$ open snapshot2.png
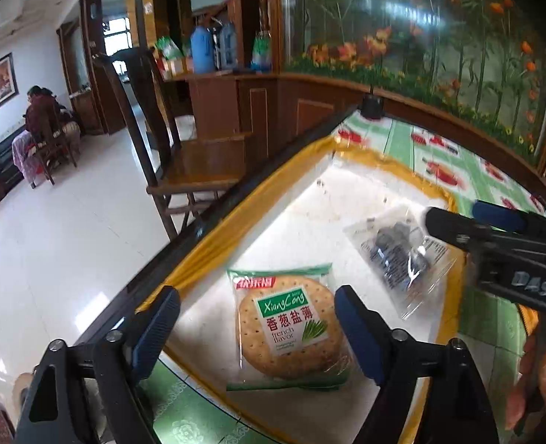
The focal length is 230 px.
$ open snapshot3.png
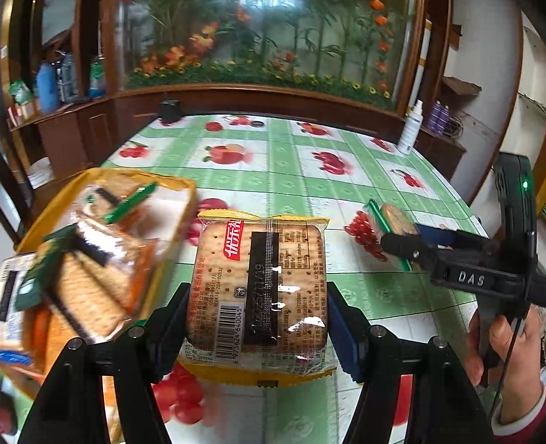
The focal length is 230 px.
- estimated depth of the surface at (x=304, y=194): 34 centimetres
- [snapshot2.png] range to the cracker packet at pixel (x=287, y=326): 13 centimetres
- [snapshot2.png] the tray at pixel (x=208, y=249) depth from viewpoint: 15 centimetres
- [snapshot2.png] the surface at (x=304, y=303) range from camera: 15 centimetres
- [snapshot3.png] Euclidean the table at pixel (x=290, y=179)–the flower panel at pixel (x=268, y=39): 111 centimetres
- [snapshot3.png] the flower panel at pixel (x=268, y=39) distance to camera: 96 centimetres
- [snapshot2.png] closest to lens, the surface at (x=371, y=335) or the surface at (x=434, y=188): the surface at (x=371, y=335)
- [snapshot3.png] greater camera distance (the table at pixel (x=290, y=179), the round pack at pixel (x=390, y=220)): the table
